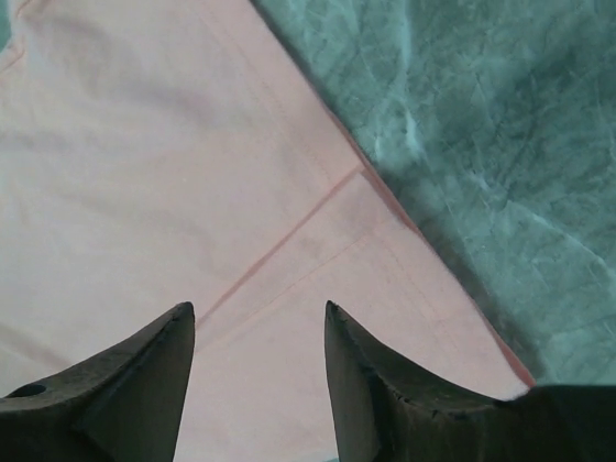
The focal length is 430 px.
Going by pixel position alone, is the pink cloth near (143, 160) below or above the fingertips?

above

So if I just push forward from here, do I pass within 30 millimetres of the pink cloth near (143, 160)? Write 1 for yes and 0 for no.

0

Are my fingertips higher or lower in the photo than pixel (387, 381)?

higher

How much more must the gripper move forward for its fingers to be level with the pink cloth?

128 millimetres

